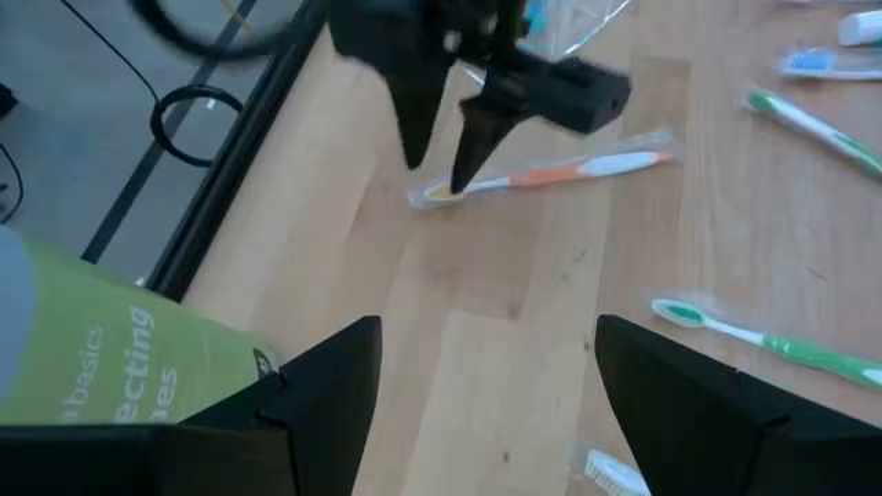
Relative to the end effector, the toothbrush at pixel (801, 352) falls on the right.
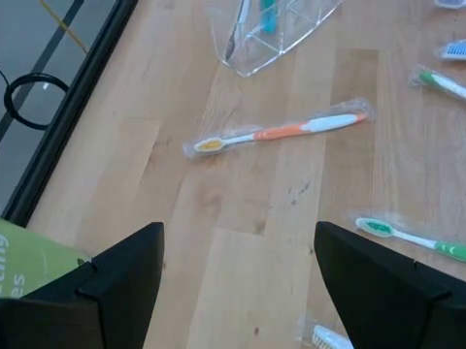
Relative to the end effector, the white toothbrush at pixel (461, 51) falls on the right.
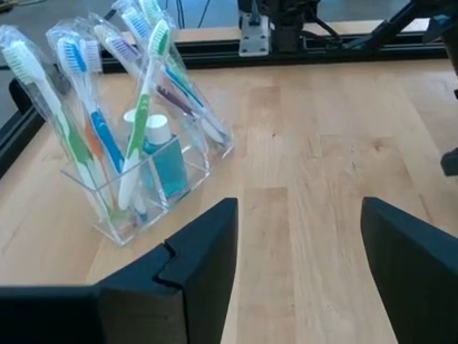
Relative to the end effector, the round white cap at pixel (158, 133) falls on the left.
